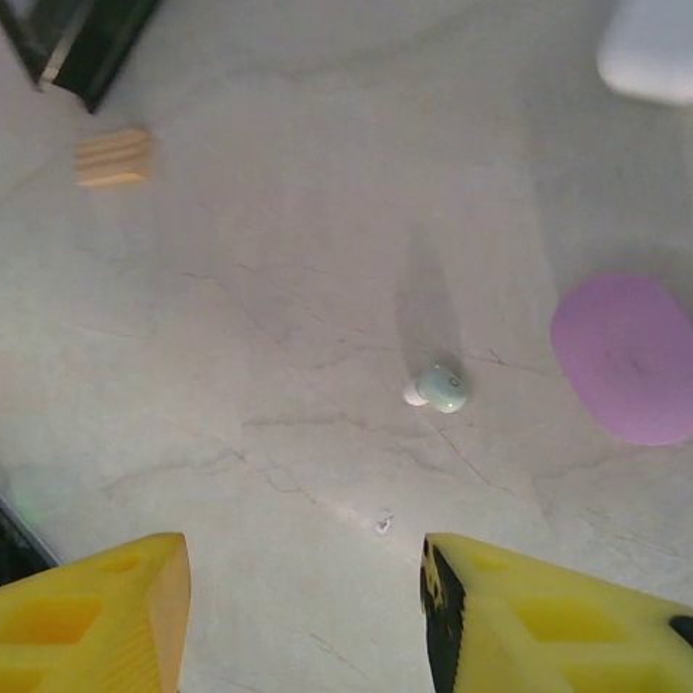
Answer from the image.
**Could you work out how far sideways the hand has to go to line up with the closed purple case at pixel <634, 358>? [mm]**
109 mm right

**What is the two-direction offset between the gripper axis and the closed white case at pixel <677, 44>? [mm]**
124 mm right, then 81 mm up

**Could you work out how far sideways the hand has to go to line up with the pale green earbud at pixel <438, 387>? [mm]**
60 mm right

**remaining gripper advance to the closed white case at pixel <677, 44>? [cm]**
About 14.3 cm

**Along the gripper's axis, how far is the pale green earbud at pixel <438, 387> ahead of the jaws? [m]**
About 0.146 m

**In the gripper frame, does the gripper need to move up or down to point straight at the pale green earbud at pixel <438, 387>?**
Down

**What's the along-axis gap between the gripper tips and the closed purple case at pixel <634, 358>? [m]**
About 0.097 m

